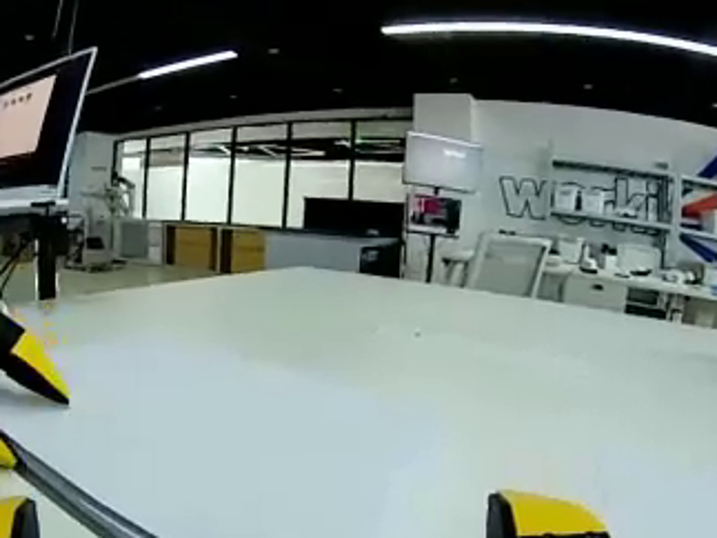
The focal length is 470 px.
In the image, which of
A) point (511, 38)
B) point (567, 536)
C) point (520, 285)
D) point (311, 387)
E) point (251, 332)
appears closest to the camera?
point (567, 536)

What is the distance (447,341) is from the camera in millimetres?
609

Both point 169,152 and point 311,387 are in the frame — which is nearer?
point 311,387

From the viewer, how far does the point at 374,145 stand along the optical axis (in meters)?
5.826

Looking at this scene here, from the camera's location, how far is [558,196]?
4.699 m

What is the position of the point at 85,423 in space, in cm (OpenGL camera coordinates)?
(-15.4, -8.9, -22.5)

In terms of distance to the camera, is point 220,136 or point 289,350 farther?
point 220,136

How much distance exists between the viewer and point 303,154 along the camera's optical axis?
5.760 m

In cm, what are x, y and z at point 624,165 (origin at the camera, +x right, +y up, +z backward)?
(305.2, 117.4, -458.3)

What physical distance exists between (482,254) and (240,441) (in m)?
1.925

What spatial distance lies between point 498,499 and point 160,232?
5.941 metres

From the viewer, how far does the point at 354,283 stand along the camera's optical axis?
1.094 meters

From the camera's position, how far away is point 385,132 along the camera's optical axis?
19.057ft

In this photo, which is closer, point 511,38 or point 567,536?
point 567,536

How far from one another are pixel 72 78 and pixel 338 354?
55.7 centimetres

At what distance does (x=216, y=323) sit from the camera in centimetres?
57.4

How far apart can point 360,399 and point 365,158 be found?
569.4 centimetres

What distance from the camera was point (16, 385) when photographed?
256 millimetres

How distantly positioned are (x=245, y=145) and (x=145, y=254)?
1870 mm

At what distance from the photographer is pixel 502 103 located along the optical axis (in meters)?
5.103

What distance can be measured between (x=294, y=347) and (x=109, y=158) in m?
5.792

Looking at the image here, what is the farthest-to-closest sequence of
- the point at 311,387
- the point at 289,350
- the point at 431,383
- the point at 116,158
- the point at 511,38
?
the point at 116,158 → the point at 511,38 → the point at 289,350 → the point at 431,383 → the point at 311,387

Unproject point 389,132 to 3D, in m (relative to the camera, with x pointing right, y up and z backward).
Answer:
(0.438, 1.729, -5.801)
